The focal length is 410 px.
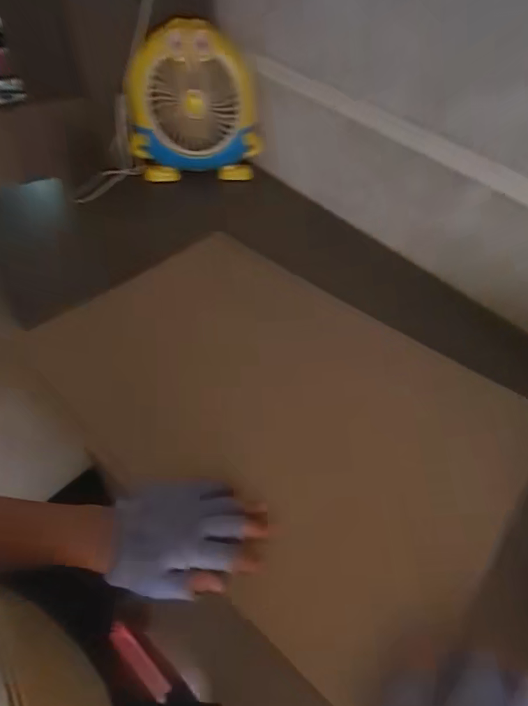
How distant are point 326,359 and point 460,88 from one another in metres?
0.414

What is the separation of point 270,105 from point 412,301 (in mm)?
493

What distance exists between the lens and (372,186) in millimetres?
808

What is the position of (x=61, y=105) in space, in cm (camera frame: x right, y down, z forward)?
(-54.8, -66.9, 110.5)

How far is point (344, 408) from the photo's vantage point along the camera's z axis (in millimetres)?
568

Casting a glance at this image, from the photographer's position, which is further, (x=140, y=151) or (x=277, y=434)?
(x=140, y=151)

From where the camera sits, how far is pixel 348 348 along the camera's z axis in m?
0.509

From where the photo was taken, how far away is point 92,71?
88.7 centimetres

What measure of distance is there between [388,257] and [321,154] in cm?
28.4

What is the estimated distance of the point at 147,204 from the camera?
943 millimetres

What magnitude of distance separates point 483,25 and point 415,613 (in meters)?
0.730

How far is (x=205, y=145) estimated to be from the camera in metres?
0.889

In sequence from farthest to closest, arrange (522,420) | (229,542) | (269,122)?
(269,122)
(522,420)
(229,542)

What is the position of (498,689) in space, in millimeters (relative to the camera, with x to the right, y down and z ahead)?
(155, 223, 270)

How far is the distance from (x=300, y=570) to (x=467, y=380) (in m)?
0.364

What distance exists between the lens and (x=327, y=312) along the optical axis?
56.4 cm

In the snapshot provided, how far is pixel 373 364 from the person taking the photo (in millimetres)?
525

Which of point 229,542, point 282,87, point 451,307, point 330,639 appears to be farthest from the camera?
point 282,87

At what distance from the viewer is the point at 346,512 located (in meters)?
0.607

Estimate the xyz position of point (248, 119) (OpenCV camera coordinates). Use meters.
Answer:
(-0.033, -0.513, 0.894)

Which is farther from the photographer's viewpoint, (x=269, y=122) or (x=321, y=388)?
(x=269, y=122)

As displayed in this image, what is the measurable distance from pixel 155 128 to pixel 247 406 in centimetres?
62.2

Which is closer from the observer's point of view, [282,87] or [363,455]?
[363,455]
